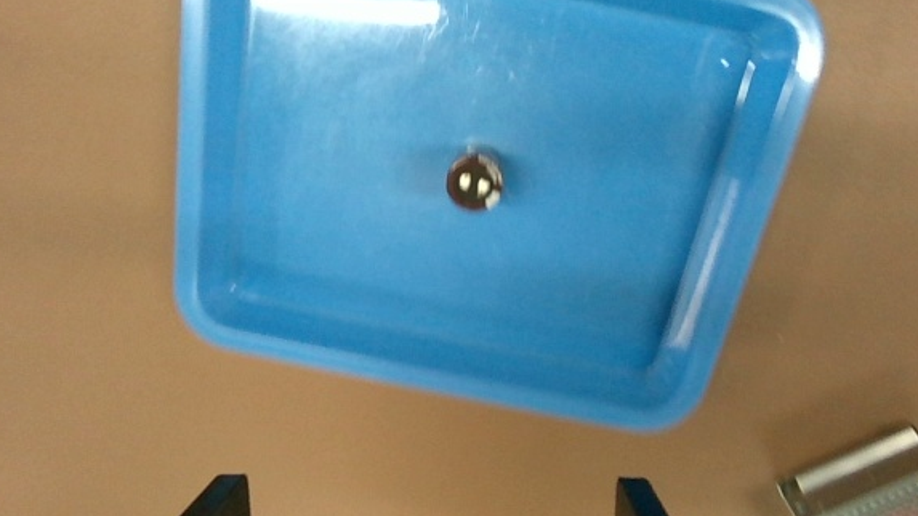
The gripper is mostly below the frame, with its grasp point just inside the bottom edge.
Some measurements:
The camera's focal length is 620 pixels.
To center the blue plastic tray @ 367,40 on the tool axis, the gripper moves 0.049m left and 0.179m up.
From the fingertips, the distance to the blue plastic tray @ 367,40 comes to 0.276m.
